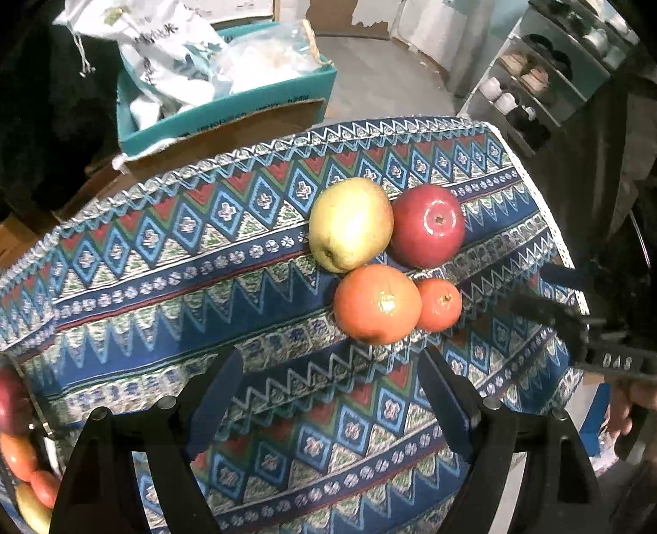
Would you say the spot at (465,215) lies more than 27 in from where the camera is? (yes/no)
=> no
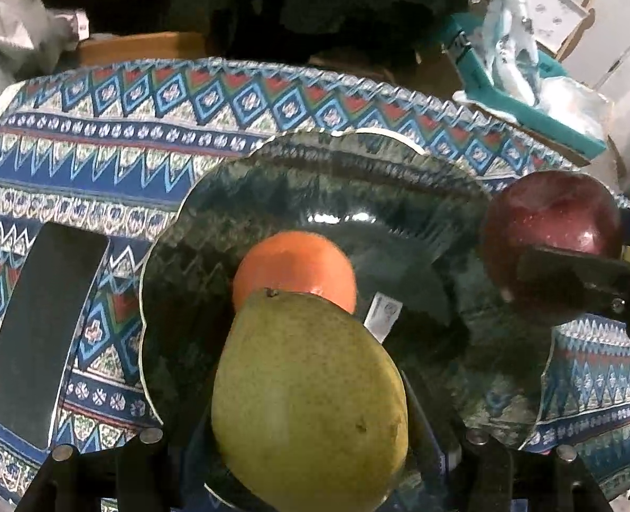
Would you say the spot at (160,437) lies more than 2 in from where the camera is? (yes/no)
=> yes
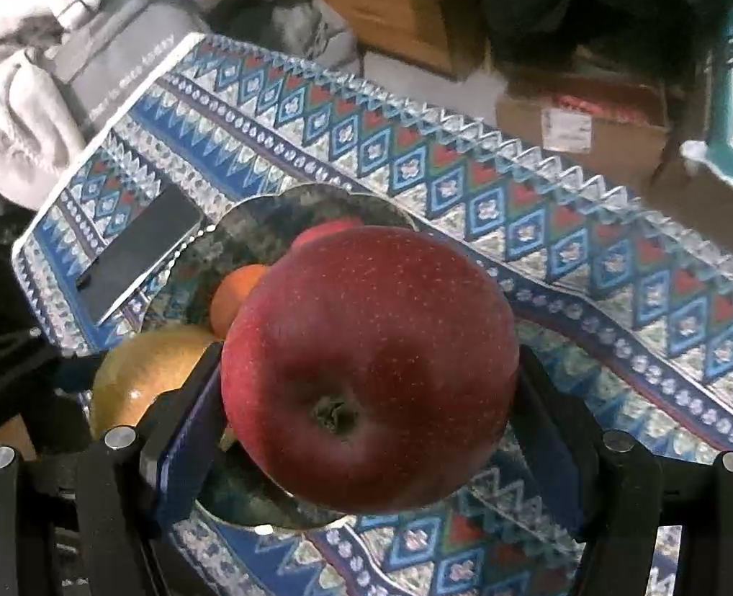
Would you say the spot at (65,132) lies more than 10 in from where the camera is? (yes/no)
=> yes
